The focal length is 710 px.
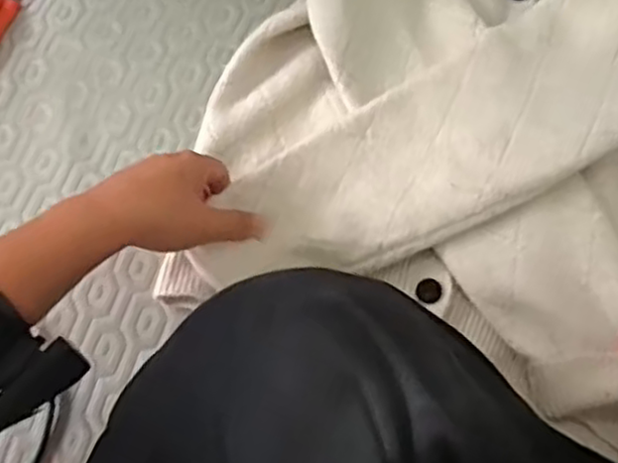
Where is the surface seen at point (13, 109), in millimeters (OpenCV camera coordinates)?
(-256, -106, 602)

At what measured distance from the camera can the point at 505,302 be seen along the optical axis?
0.53 metres

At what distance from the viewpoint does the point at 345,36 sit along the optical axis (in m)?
0.57

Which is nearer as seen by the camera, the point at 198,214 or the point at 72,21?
the point at 198,214

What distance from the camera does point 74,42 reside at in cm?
62.4

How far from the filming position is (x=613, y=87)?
0.55m

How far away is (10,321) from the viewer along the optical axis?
0.41m

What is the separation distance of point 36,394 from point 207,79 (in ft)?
0.99

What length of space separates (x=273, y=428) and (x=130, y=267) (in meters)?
0.25

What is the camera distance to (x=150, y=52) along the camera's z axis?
62.1 cm

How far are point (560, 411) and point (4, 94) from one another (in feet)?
1.68

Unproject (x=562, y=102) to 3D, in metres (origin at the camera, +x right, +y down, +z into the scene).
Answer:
(0.197, -0.101, 0.550)

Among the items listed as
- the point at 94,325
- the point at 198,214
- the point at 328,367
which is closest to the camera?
the point at 328,367

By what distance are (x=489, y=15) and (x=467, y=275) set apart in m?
0.22

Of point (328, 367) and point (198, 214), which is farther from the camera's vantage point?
point (198, 214)

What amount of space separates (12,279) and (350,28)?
1.073 feet

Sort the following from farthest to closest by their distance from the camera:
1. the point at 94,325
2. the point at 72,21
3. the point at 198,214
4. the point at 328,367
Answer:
the point at 72,21, the point at 94,325, the point at 198,214, the point at 328,367

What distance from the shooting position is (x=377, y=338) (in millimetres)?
392

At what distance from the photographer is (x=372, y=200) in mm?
545

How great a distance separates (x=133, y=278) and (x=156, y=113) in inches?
5.67

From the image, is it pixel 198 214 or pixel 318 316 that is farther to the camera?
pixel 198 214

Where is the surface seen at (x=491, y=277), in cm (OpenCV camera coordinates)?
(13.4, 3.2, 53.1)

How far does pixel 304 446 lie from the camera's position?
1.220ft
